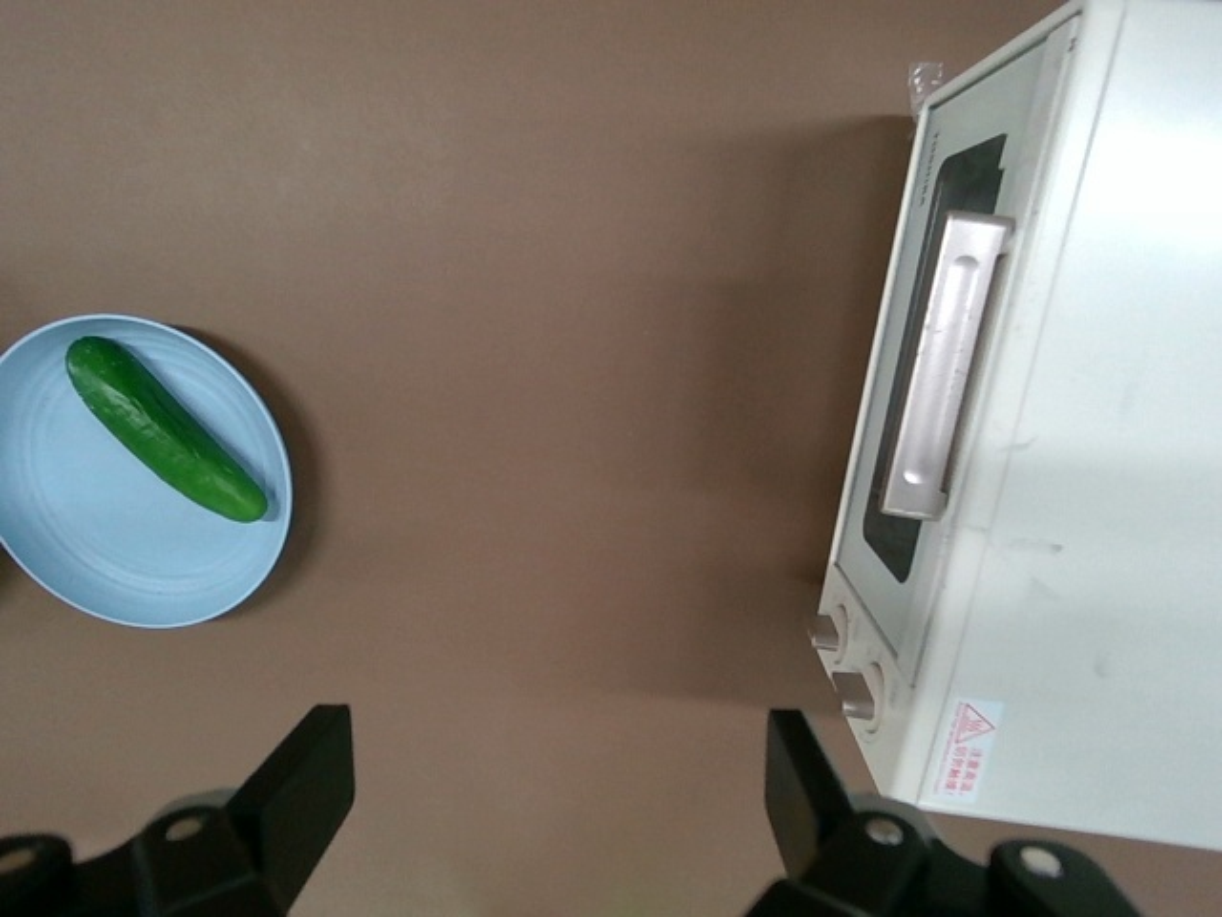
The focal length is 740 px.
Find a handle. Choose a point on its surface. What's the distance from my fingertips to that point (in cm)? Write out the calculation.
Where the fingertips would meet: pixel (573, 712), depth ~ 15.5 cm
Handle: pixel (974, 239), depth ~ 30.3 cm
Forward = object depth - fingertip depth = 30.3 - 15.5 = 14.8 cm
Right of the fingertips ~ 15.7 cm
Down from the fingertips ~ -14.4 cm
Total distance = sqrt(forward**2 + right**2 + down**2) = sqrt(14.8**2 + 15.7**2 + (-14.4)**2) = 25.9 cm
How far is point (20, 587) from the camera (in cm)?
55.7
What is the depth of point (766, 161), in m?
0.478
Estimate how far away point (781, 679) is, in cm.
56.4
